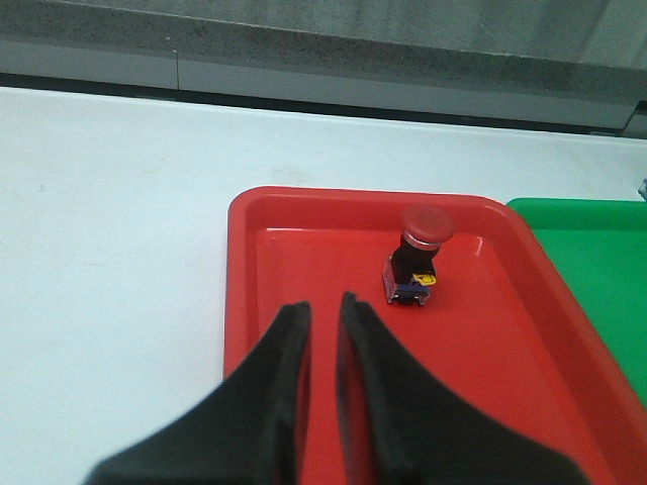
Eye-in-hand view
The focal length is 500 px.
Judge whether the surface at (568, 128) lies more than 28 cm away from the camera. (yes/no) yes
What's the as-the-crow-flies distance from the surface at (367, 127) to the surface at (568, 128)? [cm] 27.4
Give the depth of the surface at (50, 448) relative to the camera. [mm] 273
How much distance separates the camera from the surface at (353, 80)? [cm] 57.5
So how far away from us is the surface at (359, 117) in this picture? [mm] 614
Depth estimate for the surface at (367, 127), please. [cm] 59.3
